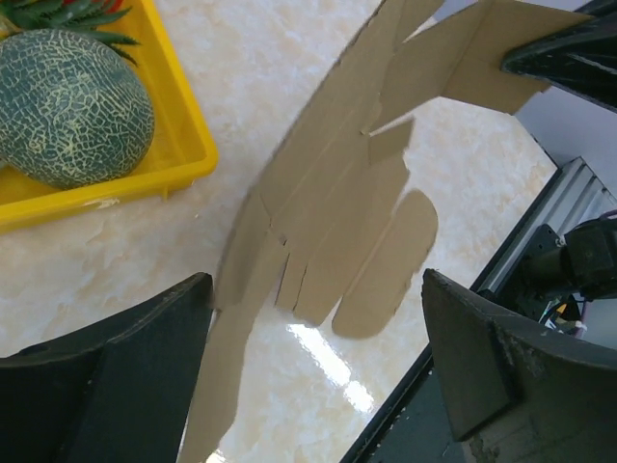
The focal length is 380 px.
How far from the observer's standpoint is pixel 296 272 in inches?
15.04

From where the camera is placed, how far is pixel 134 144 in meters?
0.290

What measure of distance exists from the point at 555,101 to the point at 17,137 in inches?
30.25

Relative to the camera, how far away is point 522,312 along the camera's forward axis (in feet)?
1.624

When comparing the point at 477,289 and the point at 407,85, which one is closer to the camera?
the point at 407,85

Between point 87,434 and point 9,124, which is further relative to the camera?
point 9,124

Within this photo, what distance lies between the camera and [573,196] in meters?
0.645

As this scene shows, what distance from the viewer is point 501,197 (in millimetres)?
574

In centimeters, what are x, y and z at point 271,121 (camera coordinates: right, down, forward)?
(-5.0, -13.3, 45.2)

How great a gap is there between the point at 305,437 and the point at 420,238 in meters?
0.266

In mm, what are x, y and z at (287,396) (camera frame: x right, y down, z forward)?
(-24, 156, 356)

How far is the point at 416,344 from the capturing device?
1.412ft

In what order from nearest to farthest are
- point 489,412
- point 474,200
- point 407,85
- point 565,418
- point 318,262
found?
point 565,418, point 489,412, point 407,85, point 318,262, point 474,200

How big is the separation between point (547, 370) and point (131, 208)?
363 millimetres

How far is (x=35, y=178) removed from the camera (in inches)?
10.95

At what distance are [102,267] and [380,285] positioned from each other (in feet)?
0.932

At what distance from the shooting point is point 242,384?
34.4 cm
